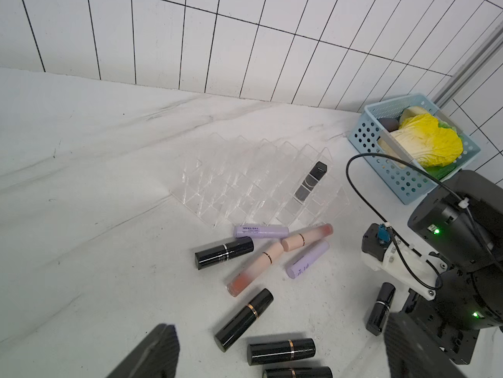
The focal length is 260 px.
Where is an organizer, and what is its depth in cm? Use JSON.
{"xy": [239, 181], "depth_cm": 42.1}
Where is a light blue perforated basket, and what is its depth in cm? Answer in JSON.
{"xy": [408, 184], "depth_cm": 50.8}
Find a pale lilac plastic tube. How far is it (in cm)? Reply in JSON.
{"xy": [303, 263], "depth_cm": 36.7}
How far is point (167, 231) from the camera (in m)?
0.337
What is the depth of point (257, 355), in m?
0.281
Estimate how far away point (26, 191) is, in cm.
30.3
